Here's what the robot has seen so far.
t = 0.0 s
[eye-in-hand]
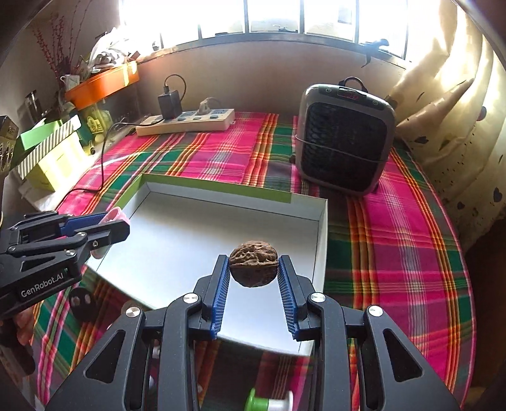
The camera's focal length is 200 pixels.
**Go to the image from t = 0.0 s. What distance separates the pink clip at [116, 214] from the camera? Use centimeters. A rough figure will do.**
14 cm

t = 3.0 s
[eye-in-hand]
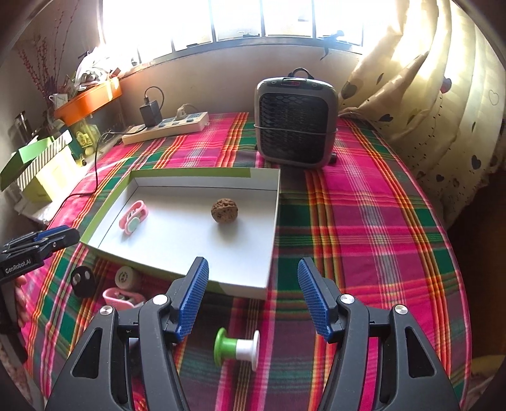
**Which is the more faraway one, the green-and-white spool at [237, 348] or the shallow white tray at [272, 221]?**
the shallow white tray

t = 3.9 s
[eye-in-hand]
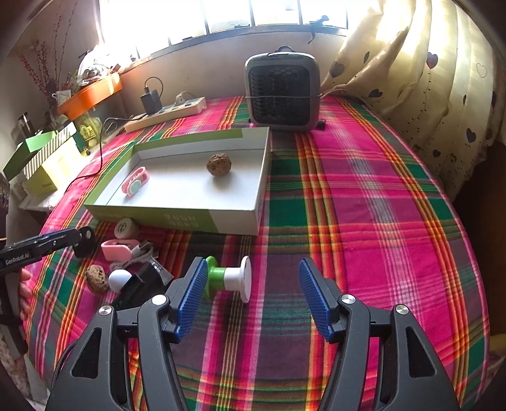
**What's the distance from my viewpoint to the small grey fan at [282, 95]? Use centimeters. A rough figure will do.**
25 cm

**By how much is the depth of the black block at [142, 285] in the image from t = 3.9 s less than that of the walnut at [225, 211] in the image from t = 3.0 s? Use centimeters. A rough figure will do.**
8 cm

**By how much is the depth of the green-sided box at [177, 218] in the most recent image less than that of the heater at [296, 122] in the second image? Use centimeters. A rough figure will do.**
6 cm

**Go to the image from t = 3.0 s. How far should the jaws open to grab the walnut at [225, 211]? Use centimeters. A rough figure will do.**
3 cm

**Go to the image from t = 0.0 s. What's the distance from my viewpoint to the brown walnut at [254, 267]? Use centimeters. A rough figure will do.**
11 cm

